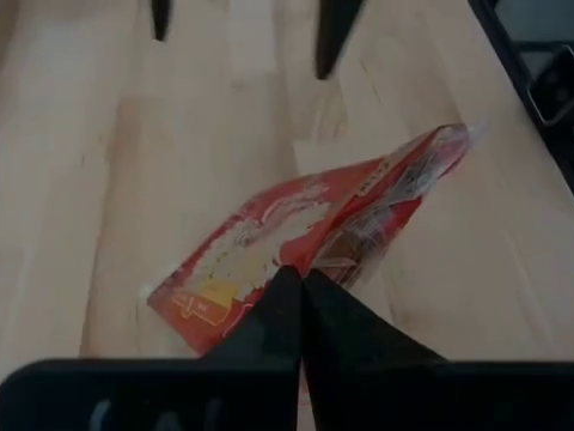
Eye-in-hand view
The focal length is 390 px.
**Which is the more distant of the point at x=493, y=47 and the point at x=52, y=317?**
It would be the point at x=493, y=47.

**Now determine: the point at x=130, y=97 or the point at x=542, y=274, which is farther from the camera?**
Probably the point at x=130, y=97.

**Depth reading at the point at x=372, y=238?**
Maybe 127 millimetres.

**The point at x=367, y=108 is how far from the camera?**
Estimated at 324 millimetres.

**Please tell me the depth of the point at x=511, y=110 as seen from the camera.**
330 millimetres.

